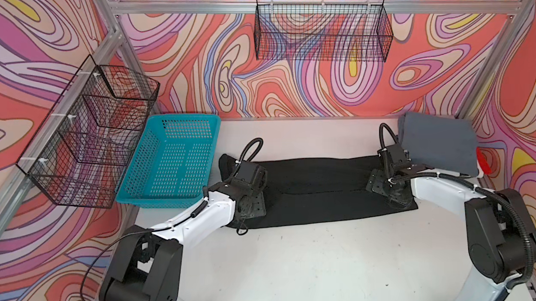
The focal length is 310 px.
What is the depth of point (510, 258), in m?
0.487
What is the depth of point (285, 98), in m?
1.224
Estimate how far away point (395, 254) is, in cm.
90.1
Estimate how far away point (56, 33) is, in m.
0.742
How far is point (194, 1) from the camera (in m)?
0.933
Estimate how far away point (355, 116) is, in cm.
128.7
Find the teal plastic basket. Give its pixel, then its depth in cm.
(168, 160), 111.2 cm
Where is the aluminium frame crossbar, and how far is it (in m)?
(115, 5), 0.911 m
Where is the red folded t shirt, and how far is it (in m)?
(486, 166), 1.068 m
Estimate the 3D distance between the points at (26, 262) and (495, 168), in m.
1.314
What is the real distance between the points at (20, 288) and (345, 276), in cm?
72.8
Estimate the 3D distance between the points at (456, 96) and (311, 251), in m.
0.834
